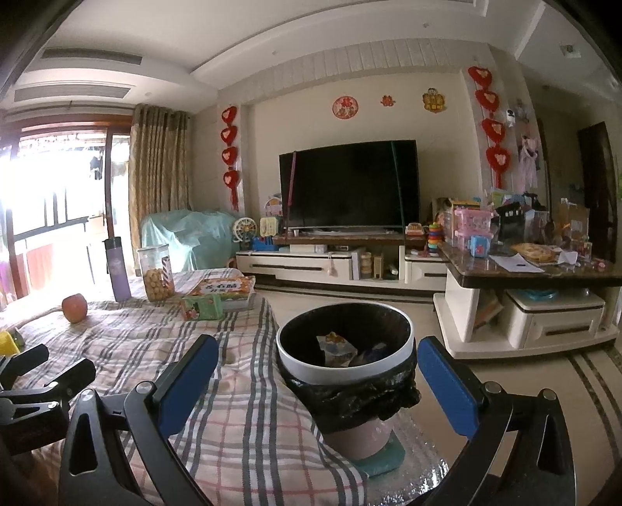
Compute the norm of the vector from the trash bin @ (x=346, y=370) to point (x=162, y=134).
3207 mm
At what distance from the camera does the trash bin @ (x=346, y=370) appear?
244 mm
Tell me the distance from the viewpoint to point (x=342, y=425).
250 mm
I want to know how far point (x=139, y=205) is from the camera.
2088 mm
Determine the distance from point (x=412, y=241) to point (x=243, y=403).
1645 mm
Looking at this photo, is point (x=407, y=429) or point (x=412, y=241) farther from where the picture was taken?
point (x=412, y=241)
